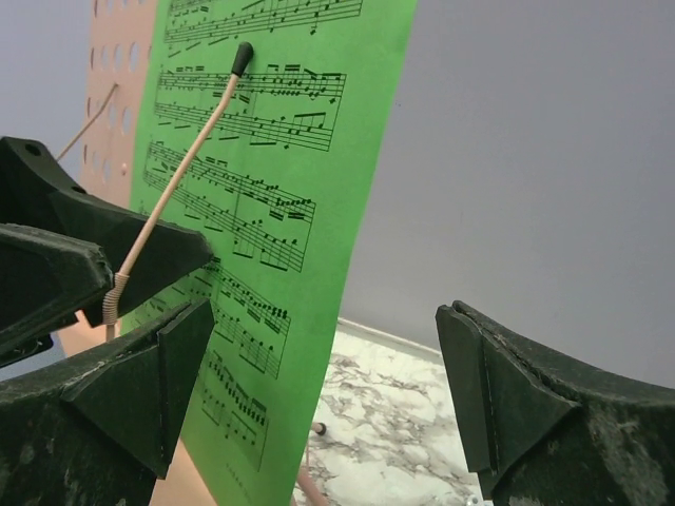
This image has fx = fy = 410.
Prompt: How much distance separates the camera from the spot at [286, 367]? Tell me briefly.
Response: From the viewpoint of this photo, the spot at [286, 367] is 140 millimetres away.

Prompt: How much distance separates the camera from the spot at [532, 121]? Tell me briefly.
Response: From the viewpoint of this photo, the spot at [532, 121] is 518 millimetres away.

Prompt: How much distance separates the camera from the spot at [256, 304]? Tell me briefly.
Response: From the viewpoint of this photo, the spot at [256, 304] is 154 millimetres away.

